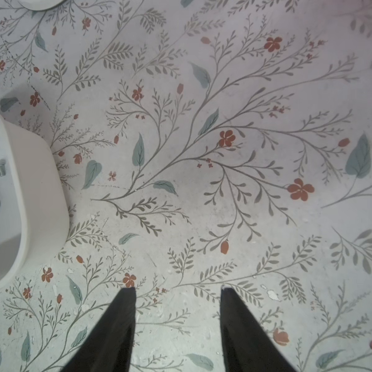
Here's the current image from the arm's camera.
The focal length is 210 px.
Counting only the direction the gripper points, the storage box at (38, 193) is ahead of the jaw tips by 10.5 cm.
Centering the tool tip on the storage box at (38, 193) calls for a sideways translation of 12.9 cm to the left.
